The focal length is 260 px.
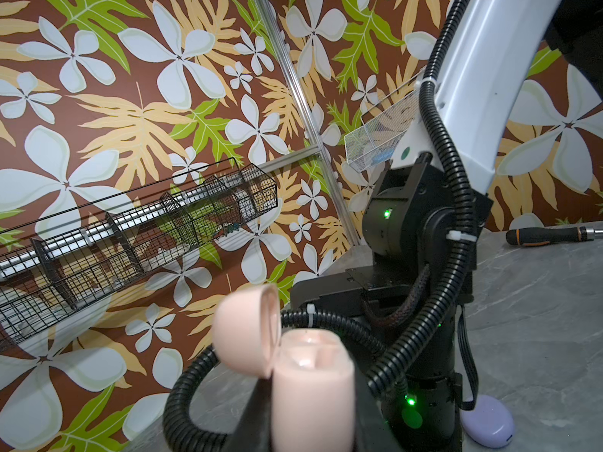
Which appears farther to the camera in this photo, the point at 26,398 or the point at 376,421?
the point at 26,398

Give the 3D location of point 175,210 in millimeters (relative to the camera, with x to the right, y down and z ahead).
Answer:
(-309, -35, 645)

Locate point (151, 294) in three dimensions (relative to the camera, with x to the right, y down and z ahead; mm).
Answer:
(-351, 150, 619)

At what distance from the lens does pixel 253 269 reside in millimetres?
783

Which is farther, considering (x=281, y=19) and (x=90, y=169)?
(x=281, y=19)

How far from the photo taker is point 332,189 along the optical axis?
101.5cm

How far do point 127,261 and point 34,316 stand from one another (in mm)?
158

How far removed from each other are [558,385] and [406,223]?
11.95 inches

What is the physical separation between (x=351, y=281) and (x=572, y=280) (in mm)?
453

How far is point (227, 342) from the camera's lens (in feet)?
0.234

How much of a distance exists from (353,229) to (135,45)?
85.6 centimetres

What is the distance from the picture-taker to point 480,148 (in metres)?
0.166

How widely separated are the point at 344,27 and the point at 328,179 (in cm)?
45.5

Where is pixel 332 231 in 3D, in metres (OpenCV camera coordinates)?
(0.122, 0.018, 1.004)

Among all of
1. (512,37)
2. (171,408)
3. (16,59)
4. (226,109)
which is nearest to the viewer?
(171,408)

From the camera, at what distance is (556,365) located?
30.3 centimetres

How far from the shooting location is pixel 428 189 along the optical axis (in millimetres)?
164

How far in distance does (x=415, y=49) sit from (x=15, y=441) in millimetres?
1121

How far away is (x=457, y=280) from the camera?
0.142 m

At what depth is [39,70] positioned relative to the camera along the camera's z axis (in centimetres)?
53.7

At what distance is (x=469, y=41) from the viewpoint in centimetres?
16.8

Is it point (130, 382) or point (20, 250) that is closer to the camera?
point (20, 250)

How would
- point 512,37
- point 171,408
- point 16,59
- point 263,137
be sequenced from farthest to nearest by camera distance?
point 263,137
point 16,59
point 512,37
point 171,408
